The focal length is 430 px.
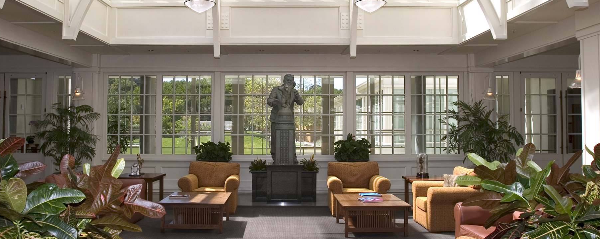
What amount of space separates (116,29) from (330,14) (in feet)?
13.0

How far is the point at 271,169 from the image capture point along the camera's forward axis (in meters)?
7.58

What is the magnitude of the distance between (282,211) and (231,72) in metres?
3.51

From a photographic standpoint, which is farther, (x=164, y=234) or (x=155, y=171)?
(x=155, y=171)

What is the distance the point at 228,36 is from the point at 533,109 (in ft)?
21.7

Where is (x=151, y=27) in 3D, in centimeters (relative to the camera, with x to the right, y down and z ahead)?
(-274, -171, 788)

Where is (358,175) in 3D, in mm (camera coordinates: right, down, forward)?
(988, 958, 7237)

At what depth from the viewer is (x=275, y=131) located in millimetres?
7825

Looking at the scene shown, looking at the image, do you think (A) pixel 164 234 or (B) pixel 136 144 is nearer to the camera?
(A) pixel 164 234

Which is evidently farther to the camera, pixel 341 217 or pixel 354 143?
pixel 354 143

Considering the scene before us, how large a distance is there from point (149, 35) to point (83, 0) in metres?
1.53

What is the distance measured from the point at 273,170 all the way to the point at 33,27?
14.6 feet

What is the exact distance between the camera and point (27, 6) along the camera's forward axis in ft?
17.8

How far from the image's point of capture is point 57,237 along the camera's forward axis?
964 millimetres

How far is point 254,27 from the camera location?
7797 mm

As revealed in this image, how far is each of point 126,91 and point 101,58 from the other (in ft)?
2.73

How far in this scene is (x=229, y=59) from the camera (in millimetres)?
8941

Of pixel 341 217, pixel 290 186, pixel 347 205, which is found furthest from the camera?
pixel 290 186

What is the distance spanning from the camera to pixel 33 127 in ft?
29.6

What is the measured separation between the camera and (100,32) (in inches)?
295

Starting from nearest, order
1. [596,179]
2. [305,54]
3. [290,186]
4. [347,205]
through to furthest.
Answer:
[596,179] < [347,205] < [290,186] < [305,54]

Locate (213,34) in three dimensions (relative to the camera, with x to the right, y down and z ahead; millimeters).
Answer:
(-1557, -1524, 7679)

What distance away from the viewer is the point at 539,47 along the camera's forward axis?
6.87 metres
